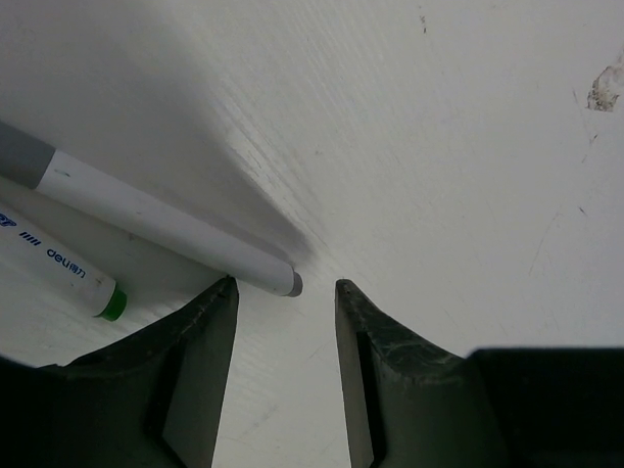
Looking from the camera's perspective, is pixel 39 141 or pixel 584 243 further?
pixel 584 243

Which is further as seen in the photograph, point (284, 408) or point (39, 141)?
point (284, 408)

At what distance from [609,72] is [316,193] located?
0.524ft

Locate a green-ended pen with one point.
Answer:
(51,261)

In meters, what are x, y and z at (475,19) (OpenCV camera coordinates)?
(0.060, -0.079, 0.149)

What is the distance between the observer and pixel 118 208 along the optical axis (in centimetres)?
11.5

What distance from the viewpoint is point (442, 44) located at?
147mm

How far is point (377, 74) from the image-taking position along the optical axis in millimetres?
141

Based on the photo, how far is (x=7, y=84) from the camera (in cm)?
9.5

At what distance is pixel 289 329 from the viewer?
0.172 meters

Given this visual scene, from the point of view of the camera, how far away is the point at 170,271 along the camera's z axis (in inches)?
5.31

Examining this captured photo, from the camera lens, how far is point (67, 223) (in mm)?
113

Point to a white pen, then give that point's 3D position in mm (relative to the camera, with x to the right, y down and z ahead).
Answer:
[163, 223], at (-46, -3, 123)

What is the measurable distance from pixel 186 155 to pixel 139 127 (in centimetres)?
1.6

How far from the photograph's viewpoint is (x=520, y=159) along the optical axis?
0.635 feet

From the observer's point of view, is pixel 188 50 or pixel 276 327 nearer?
pixel 188 50

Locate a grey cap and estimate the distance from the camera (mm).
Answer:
(10, 146), 95 mm

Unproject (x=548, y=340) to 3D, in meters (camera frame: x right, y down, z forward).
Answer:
(0.170, 0.077, 0.289)

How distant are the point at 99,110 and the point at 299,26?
63mm

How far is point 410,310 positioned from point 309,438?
0.288 ft
